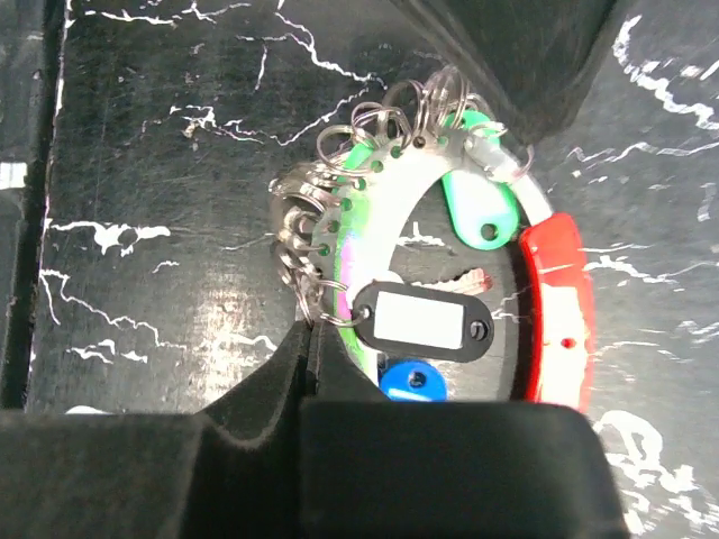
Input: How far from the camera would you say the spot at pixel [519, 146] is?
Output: 16.7 centimetres
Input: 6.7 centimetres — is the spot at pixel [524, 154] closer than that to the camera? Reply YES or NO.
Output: NO
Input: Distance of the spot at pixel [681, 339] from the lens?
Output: 17.0 centimetres
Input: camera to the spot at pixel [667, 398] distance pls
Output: 16.8 centimetres
